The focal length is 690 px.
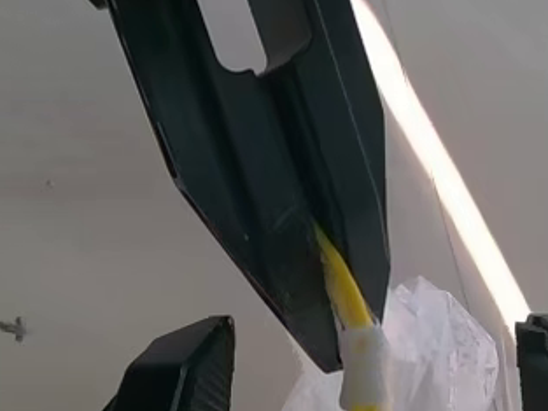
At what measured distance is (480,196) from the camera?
0.387 meters

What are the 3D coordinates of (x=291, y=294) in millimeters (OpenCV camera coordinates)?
(3, 15, 117)

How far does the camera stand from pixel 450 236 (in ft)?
1.167

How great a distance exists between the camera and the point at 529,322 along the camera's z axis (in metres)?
0.094

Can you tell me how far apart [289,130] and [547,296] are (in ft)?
1.020

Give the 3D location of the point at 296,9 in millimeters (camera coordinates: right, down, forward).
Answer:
(4, -33, 119)

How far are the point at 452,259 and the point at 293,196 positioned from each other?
0.817ft

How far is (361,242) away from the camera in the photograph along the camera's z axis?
117mm

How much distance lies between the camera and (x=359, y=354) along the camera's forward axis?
0.111 m

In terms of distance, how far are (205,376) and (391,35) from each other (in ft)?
1.179

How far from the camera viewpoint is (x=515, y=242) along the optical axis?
38.7cm

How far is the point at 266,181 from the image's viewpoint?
115 millimetres

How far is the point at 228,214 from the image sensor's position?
112 millimetres

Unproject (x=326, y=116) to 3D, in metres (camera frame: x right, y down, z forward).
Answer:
(0.009, -0.014, 0.115)

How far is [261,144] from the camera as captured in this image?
0.115 metres
